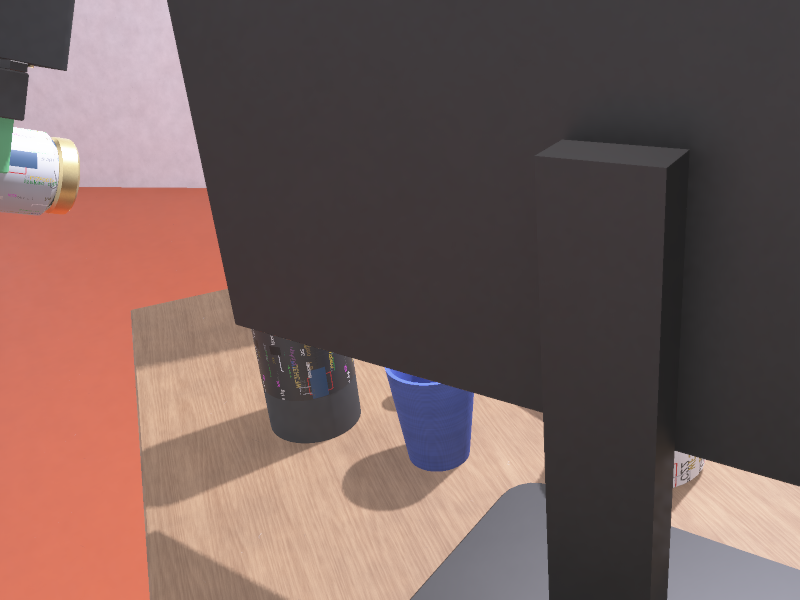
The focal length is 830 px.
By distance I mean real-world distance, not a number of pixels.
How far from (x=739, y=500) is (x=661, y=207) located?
0.314 meters

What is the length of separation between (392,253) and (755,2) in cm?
21.7

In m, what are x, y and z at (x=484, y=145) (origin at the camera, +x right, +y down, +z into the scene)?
(0.039, -0.072, 0.384)

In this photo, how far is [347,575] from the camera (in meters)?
0.524

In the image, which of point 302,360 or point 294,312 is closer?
point 294,312

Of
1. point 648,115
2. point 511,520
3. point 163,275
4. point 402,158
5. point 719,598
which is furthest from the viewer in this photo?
point 163,275

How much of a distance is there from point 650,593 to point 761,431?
0.330 feet

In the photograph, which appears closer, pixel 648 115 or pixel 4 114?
pixel 648 115

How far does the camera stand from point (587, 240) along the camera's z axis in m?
0.341

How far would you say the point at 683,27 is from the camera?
31.0cm

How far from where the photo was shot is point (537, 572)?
0.497 meters

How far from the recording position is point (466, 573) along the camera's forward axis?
502mm

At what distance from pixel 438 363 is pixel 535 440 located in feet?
0.669

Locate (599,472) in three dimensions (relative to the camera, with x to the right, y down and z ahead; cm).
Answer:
(9.3, 8.1, 38.8)

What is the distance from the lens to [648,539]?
1.269 ft

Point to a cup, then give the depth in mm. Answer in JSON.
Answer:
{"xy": [432, 420], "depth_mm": 583}

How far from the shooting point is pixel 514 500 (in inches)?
21.95

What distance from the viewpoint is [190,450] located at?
26.28 inches
